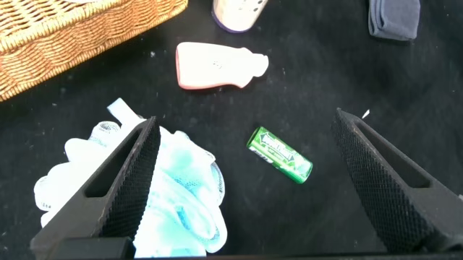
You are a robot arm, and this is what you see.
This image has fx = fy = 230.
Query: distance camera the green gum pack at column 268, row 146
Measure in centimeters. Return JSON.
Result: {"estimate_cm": 27.3}
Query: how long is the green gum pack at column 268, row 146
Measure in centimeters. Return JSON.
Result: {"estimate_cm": 8.3}
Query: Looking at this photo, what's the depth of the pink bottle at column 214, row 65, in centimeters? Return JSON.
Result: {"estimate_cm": 26.8}
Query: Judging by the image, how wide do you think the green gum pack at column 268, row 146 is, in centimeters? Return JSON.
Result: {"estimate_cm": 2.9}
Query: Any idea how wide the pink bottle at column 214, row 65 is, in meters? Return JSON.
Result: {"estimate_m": 0.046}
